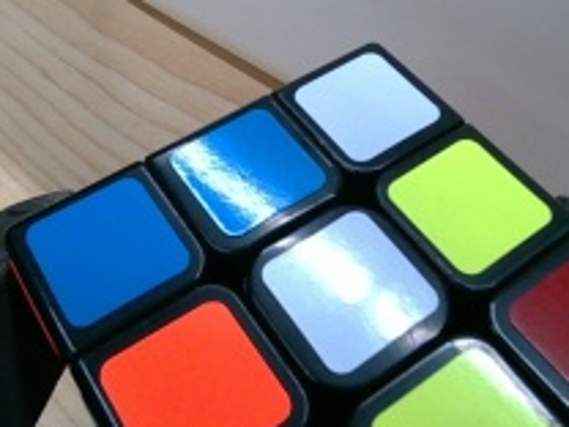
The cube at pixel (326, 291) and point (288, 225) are one centimetre apart.
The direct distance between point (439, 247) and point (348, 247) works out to one centimetre.
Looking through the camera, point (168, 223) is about seven centimetres away.
